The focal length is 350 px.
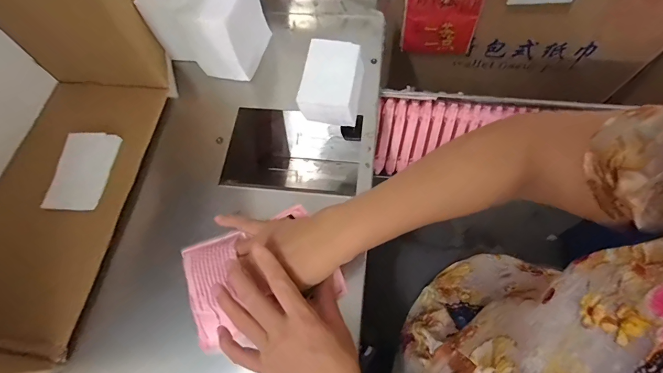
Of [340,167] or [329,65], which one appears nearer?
[329,65]

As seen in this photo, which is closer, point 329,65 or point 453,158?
point 453,158

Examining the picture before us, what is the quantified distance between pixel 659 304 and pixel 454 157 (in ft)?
0.573

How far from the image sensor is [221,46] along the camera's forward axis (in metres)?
0.449

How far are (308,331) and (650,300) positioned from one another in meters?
0.250

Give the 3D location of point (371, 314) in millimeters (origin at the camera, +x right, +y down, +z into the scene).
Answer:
(61, 190, 533)

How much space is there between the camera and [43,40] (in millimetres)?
444

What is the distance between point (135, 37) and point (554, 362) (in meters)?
0.535

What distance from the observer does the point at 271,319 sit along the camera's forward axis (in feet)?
1.104

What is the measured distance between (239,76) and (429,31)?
0.341 m

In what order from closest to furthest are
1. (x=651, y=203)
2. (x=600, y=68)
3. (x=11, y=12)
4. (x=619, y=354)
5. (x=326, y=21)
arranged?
(x=619, y=354) → (x=651, y=203) → (x=11, y=12) → (x=326, y=21) → (x=600, y=68)

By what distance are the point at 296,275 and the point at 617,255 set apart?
255mm

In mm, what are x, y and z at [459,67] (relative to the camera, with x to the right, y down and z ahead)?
(275, -253, 730)

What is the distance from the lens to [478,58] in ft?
2.286

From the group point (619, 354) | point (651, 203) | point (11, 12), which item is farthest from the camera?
point (11, 12)

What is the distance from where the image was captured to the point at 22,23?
0.425 metres

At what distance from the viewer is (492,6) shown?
56.0 cm

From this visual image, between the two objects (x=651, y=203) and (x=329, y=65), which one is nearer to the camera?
(x=651, y=203)

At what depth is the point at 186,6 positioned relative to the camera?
0.433 meters

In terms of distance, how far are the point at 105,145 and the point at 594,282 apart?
533 mm

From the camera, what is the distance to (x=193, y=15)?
0.435 metres

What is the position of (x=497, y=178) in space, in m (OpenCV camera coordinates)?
(0.146, -0.007, 0.303)

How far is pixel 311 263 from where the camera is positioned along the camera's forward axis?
0.343 m
